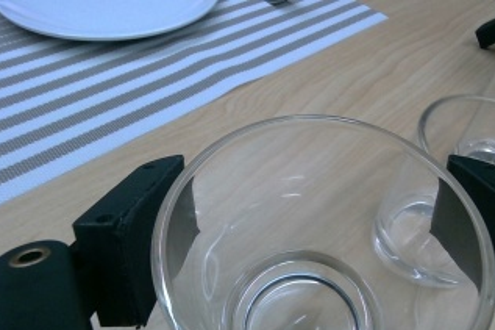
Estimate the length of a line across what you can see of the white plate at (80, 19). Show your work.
Actual size ≈ 15.2 cm
Edge pixels: (10, 20), (197, 20)
Size in pixels = 197 - 10 = 187 px
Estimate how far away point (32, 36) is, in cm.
29.3
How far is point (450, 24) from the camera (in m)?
0.405
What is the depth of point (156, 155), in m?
0.229
